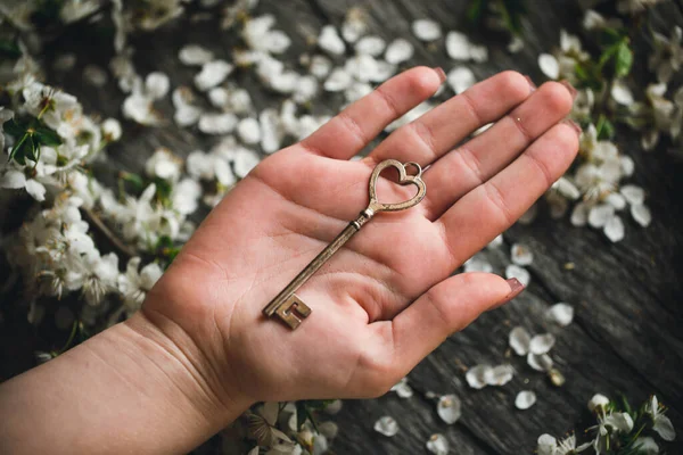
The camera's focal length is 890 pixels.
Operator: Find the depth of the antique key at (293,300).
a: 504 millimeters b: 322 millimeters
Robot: b
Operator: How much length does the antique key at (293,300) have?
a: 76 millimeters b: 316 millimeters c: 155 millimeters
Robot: a
